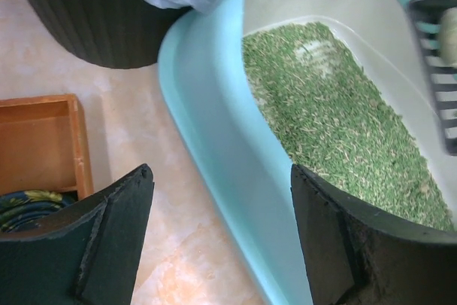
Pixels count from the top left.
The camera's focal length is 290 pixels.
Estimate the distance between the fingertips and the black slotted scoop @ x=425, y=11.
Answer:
Roughly 15.3 cm
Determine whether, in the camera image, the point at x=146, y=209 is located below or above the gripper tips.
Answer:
Below
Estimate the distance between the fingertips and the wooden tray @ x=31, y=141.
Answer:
Roughly 24.1 cm
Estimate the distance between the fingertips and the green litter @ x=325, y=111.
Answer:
Roughly 26.0 cm
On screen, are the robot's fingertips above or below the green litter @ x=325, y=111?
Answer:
Below
